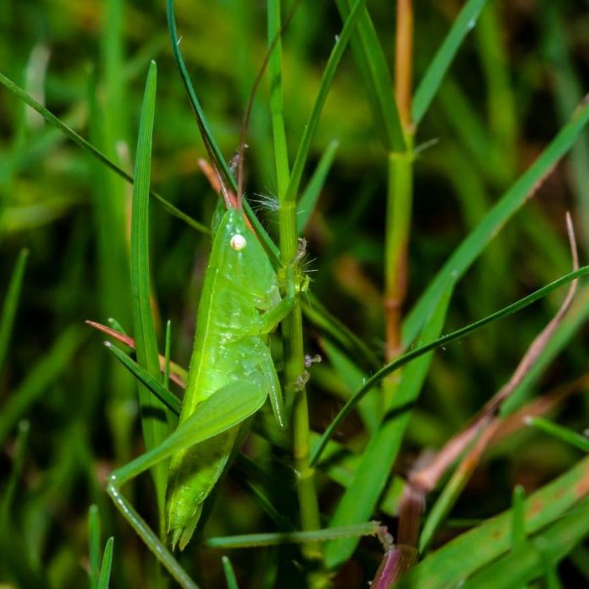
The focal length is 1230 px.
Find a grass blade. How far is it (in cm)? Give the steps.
Position in the image: (141, 281)
Endpoints: (151, 61), (159, 511)
Apparent span = sqrt((159 - 151)^2 + (511 - 61)^2) = 450 px
Physical span: about 3.0 cm
Distance from the camera = focal length * physical span / apparent span = 1230 * 3.0 / 450 = 8.2 cm
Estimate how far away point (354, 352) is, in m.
0.095
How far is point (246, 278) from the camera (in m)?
0.095
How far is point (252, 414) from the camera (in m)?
0.088
